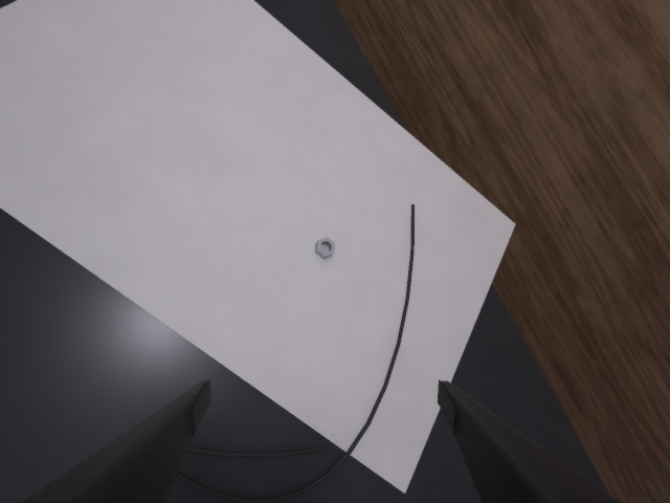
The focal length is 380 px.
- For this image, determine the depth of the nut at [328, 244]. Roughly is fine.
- About 41 cm.
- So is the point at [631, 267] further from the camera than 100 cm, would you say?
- No.
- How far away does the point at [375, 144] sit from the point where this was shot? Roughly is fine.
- About 48 cm.
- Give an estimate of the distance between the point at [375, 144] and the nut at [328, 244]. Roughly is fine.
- About 16 cm.
